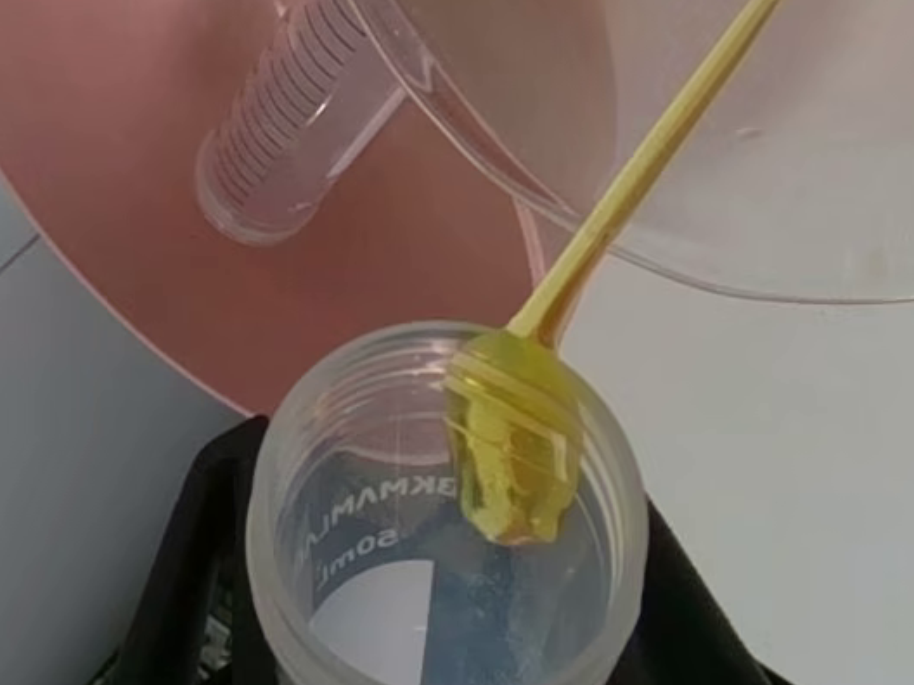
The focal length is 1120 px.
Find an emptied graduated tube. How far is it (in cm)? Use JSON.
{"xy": [317, 99], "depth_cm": 21.9}
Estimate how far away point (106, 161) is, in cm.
27.2
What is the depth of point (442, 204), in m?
0.265
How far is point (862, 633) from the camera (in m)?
0.328
